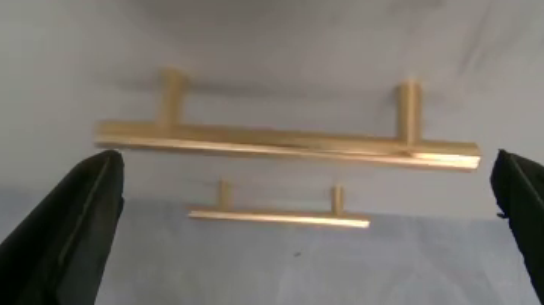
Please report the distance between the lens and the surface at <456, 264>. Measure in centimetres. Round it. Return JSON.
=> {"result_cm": 60}
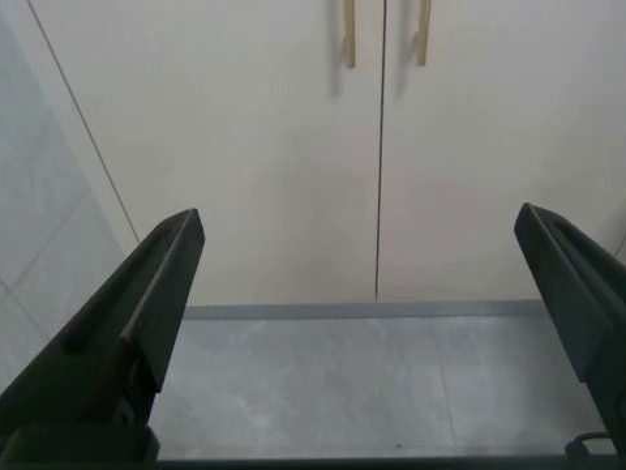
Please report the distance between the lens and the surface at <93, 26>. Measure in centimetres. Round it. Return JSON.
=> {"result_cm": 50}
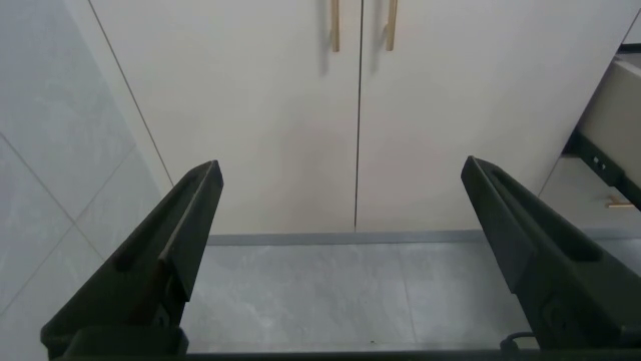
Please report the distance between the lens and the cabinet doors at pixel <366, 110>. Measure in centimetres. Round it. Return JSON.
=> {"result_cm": 58}
